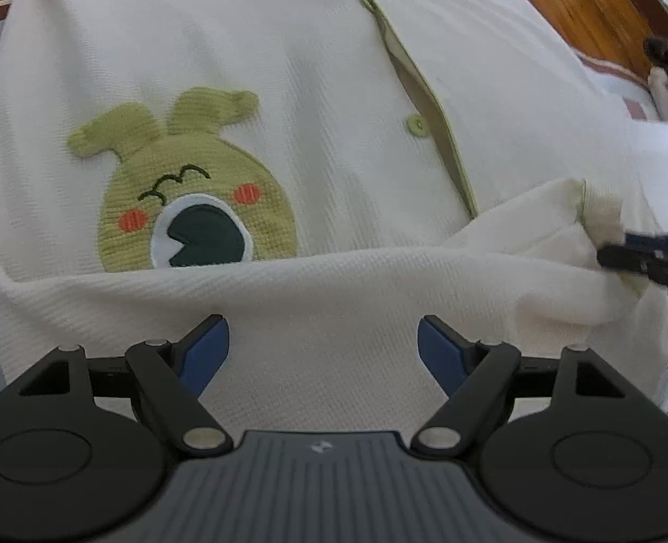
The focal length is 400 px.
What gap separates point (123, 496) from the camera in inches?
1.90

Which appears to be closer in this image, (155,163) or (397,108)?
(155,163)

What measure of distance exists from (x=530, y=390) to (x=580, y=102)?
0.410 m

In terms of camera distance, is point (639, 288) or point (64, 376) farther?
point (639, 288)

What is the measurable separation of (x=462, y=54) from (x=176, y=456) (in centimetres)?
35.7

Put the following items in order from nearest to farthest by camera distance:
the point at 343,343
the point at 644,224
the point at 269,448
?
1. the point at 269,448
2. the point at 343,343
3. the point at 644,224

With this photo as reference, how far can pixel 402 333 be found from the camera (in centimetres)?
17.4

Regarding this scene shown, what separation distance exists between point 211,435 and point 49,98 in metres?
0.226

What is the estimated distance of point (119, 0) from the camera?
21.0 cm

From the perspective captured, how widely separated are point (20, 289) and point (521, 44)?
18.80 inches

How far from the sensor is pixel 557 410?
0.223 ft

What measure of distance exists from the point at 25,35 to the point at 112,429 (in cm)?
27.9

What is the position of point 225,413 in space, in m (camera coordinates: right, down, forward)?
(-0.046, 0.062, 0.163)

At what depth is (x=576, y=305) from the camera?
0.219m

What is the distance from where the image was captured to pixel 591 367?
81mm

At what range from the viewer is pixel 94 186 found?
0.590 feet

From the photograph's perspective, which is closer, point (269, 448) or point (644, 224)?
point (269, 448)

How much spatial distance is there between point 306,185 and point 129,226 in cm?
9.9

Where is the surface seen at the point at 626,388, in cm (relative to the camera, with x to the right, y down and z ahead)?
(6.6, 2.8, 7.1)

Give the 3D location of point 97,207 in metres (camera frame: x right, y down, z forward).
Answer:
(-0.120, -0.031, 0.178)

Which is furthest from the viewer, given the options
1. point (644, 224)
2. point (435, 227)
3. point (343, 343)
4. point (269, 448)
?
point (644, 224)

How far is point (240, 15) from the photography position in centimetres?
23.8

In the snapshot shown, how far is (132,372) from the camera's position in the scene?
3.25 inches
